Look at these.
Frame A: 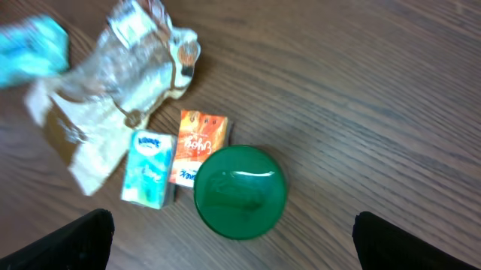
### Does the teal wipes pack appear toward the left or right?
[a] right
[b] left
b

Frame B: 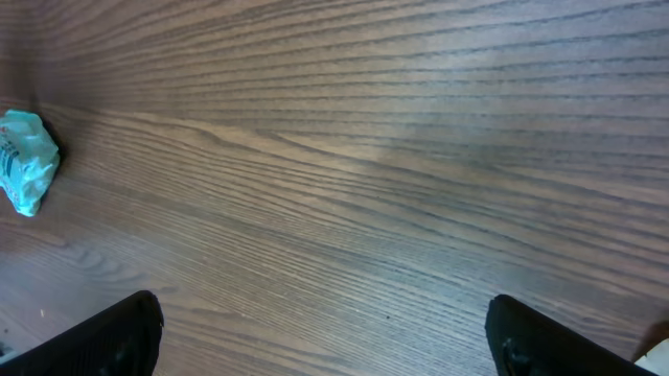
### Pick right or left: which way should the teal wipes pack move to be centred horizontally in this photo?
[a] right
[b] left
a

